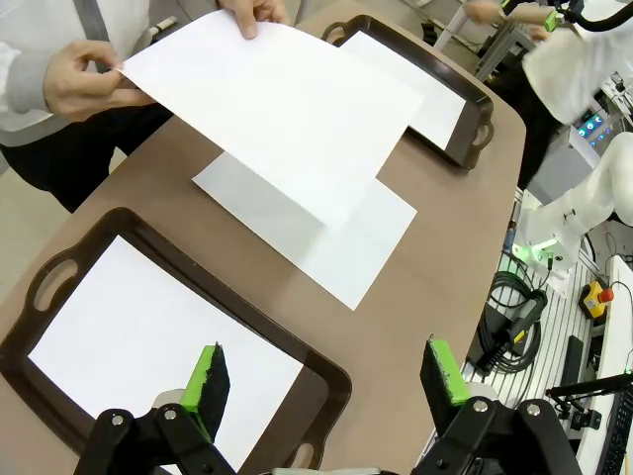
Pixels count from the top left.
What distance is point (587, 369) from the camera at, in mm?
766 mm
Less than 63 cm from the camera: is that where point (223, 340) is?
Yes
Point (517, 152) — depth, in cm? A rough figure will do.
74 cm
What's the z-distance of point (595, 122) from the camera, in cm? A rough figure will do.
179 cm
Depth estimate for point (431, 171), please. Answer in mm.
626 mm
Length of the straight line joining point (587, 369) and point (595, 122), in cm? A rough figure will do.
191 cm
